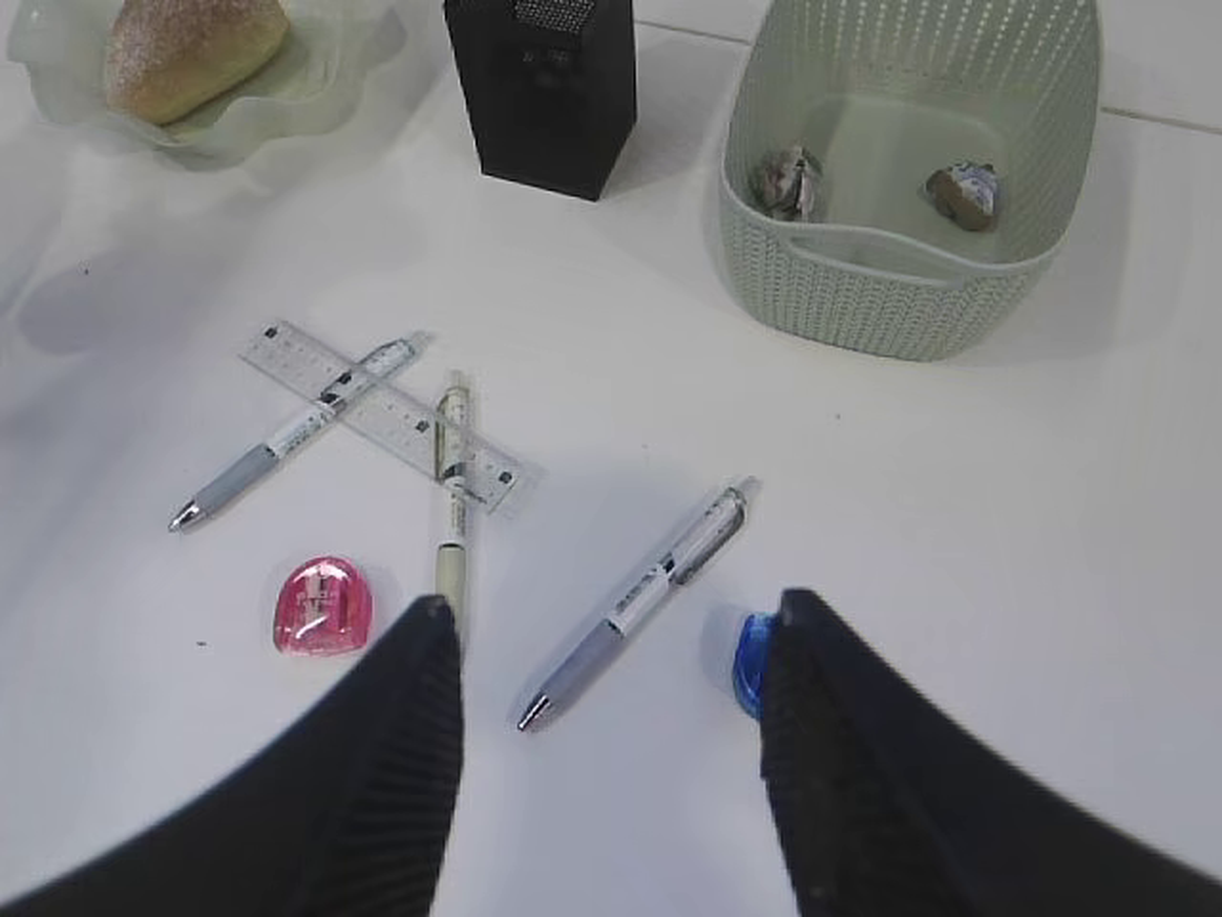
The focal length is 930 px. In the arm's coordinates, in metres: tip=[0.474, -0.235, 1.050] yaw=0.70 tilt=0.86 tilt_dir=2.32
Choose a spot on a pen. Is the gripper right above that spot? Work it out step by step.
Pen: at (640, 602)
Spot straight below the gripper: (637, 780)
Gap right in the image ≈ 0.003 m
Gap up in the image ≈ 0.071 m
Image right, in the arm's axes = (cos(yaw), sin(yaw)) = (cos(0.70), sin(0.70)) = (0.765, 0.644)
Image up, in the arm's axes = (-sin(yaw), cos(yaw)) = (-0.644, 0.765)
Move = gap right · image right + gap up · image up = 0.003 · (0.765, 0.644) + 0.071 · (-0.644, 0.765) = (-0.043, 0.056) m
Target = tip + move = (0.474, -0.235) + (-0.043, 0.056) = (0.431, -0.179) m
Distance to move = √((-0.043)² + 0.056²) = 0.071 m
Lined up (within 0.02 m)? 0.071 ≥ 0.02, so no
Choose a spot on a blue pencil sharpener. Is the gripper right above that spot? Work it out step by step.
Blue pencil sharpener: at (749, 656)
Spot straight below the gripper: (637, 780)
Gap right in the image ≈ 0.047 m
Gap up in the image ≈ 0.044 m
Image right, in the arm's axes = (cos(yaw), sin(yaw)) = (cos(0.70), sin(0.70)) = (0.765, 0.644)
Image up, in the arm's axes = (-sin(yaw), cos(yaw)) = (-0.644, 0.765)
Move = gap right · image right + gap up · image up = 0.047 · (0.765, 0.644) + 0.044 · (-0.644, 0.765) = (0.008, 0.064) m
Target = tip + move = (0.474, -0.235) + (0.008, 0.064) = (0.482, -0.171) m
Distance to move = √(0.008² + 0.064²) = 0.064 m
Lined up (within 0.02 m)? 0.064 ≥ 0.02, so no
